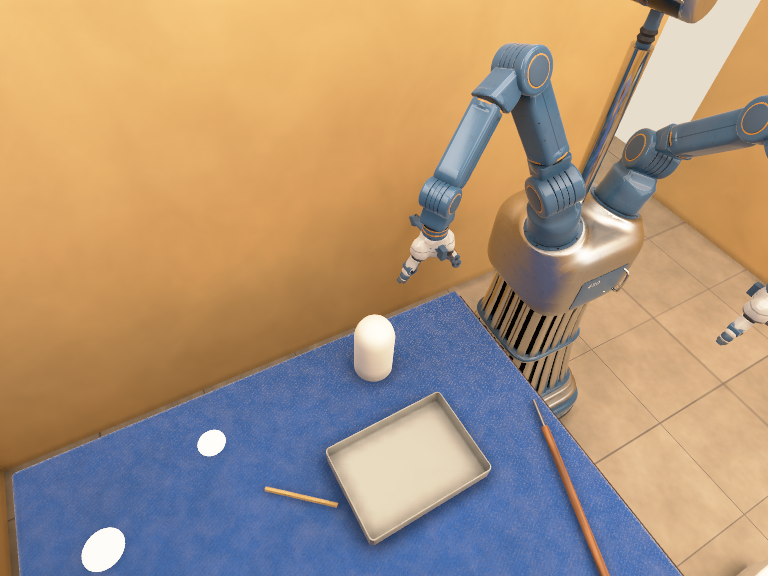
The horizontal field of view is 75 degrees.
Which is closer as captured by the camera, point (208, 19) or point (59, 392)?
point (208, 19)

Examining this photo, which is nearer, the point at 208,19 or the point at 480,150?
the point at 480,150

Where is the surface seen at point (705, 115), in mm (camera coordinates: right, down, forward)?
(1723, -925, 2677)

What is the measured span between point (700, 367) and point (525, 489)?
1589 millimetres

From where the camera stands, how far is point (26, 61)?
103.4 centimetres

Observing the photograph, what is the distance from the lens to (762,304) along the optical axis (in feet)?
3.35

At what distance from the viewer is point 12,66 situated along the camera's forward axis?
40.49 inches

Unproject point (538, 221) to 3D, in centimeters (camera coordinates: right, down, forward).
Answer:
(40.3, -17.3, 130.1)

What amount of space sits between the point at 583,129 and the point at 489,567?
179.1 cm

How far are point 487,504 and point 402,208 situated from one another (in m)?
1.13

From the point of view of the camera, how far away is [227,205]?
60.45 inches

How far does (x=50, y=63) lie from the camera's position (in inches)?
41.59

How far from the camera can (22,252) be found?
1322 millimetres

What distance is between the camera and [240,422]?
4.318 feet

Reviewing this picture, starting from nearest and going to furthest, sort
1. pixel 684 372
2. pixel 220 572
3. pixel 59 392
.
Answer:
pixel 220 572
pixel 59 392
pixel 684 372

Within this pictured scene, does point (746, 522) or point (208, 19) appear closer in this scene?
point (208, 19)

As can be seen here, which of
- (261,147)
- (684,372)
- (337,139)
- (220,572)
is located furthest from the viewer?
(684,372)

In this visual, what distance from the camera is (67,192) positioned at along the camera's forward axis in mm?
1267

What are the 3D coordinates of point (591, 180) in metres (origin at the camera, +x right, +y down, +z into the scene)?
(0.566, -0.293, 1.361)

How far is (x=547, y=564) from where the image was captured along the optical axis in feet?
3.72

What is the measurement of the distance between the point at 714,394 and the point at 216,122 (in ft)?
7.67

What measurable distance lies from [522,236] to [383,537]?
0.85 meters

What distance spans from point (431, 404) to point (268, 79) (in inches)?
38.31
